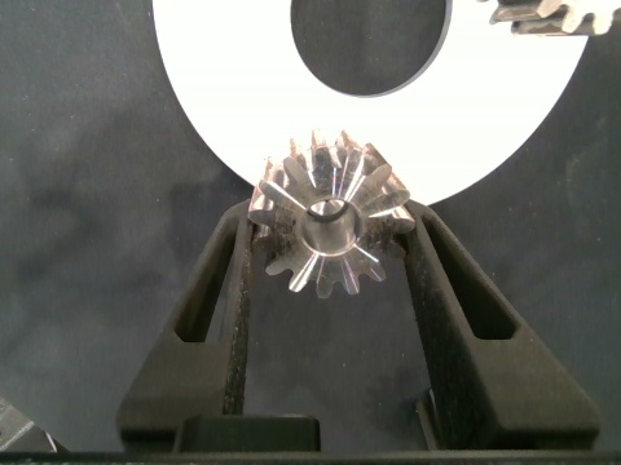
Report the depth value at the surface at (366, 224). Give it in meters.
Depth: 0.10 meters.
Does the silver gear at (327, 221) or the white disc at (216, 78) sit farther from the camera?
the white disc
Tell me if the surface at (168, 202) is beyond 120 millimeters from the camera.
Yep.
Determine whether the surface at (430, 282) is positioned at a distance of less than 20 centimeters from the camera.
Yep.
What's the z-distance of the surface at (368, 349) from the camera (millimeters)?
195 millimeters or so.
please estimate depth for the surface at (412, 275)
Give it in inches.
4 inches or so.
